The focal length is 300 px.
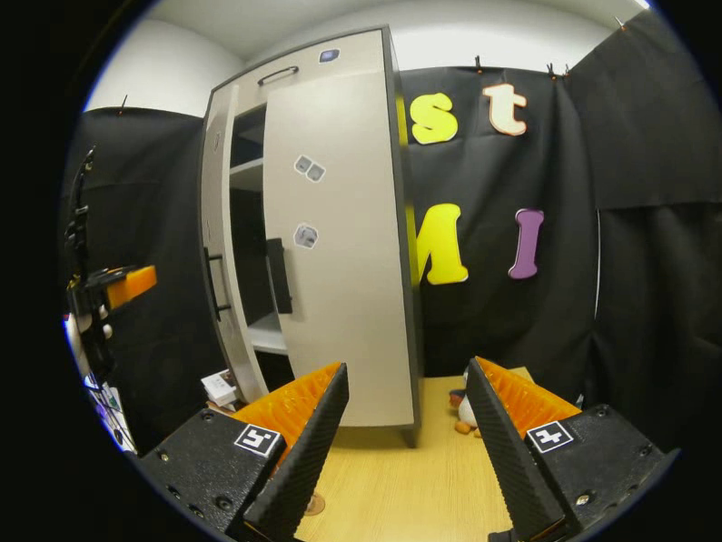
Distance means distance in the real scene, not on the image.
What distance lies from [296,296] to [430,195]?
631mm

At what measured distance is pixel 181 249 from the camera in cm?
116.9

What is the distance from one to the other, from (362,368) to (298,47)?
0.787 meters

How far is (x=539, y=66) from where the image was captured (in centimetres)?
81.3

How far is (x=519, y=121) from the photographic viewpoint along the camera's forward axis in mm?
839

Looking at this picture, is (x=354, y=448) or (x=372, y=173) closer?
(x=372, y=173)

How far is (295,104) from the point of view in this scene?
45.1 centimetres

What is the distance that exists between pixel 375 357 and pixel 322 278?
18.6 centimetres

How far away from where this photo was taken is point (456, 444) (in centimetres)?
55.2

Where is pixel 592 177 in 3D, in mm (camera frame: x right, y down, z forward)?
(941, -429, 840)

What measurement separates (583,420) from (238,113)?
2.427 ft

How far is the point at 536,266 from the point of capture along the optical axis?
3.058ft

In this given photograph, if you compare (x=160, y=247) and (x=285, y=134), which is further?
(x=160, y=247)

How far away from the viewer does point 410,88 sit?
0.895 m

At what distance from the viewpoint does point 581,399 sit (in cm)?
94.5

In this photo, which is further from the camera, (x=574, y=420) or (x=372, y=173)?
(x=372, y=173)

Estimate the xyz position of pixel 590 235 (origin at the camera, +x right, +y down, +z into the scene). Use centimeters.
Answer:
(91.3, -14.8, 87.7)

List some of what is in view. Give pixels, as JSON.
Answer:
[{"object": "wooden table", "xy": [399, 486]}]
